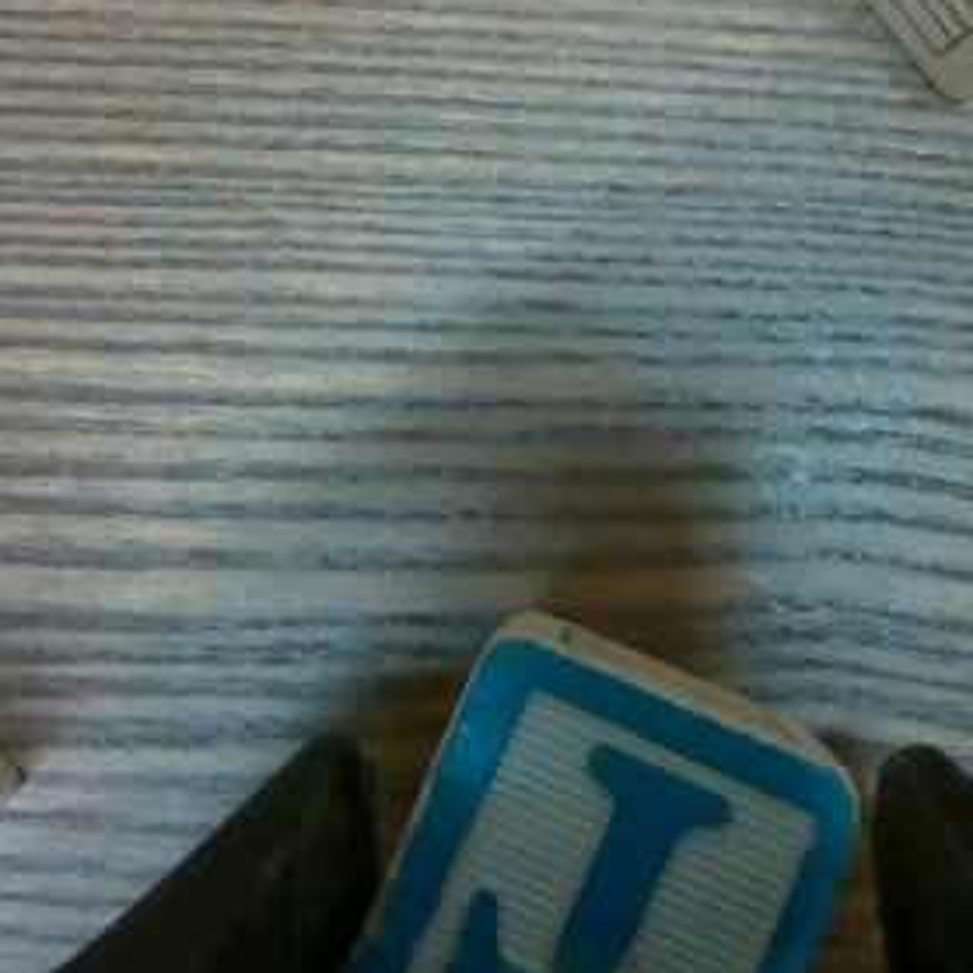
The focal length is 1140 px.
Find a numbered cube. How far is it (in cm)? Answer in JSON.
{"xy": [614, 876], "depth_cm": 8.1}
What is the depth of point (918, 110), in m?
0.12
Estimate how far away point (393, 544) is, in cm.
10.6
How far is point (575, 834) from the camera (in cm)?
8.2
